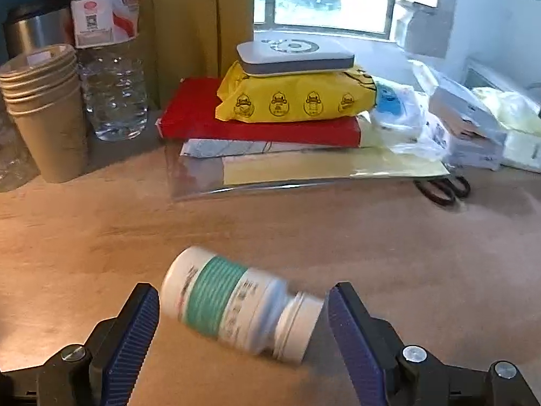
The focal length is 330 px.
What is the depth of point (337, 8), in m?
1.799
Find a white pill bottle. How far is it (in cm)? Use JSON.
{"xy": [246, 308], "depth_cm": 14.5}
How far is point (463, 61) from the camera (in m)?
1.699
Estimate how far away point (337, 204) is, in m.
0.254
